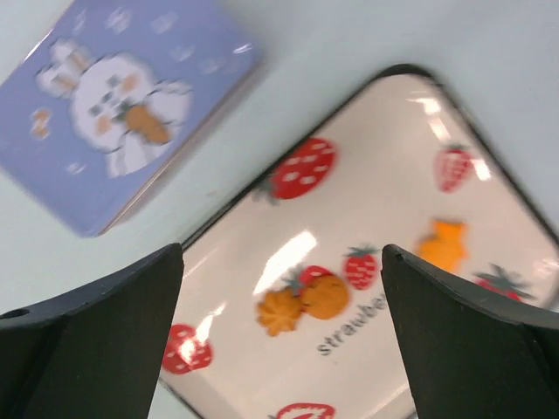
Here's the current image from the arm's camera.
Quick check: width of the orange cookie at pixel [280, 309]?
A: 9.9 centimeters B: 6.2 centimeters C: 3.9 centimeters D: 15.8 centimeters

C

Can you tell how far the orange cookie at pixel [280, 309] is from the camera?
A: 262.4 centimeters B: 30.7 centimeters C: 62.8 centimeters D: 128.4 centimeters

B

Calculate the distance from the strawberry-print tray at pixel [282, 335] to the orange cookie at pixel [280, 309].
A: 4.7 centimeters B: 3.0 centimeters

B

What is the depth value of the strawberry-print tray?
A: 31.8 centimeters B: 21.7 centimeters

A

